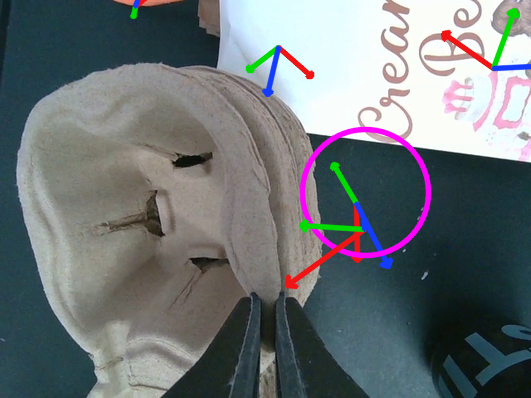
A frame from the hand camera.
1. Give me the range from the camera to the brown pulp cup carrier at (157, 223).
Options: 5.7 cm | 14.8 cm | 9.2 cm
14.8 cm
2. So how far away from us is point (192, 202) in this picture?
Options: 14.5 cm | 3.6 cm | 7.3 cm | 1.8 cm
14.5 cm
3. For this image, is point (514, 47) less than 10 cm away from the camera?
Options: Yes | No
No
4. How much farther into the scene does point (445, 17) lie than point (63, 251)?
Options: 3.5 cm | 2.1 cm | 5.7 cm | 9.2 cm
3.5 cm
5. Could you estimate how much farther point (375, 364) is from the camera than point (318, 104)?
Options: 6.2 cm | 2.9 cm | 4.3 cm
4.3 cm
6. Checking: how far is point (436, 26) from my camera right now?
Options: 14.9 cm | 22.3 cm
14.9 cm
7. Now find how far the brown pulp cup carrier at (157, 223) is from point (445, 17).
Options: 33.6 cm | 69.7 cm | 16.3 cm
16.3 cm
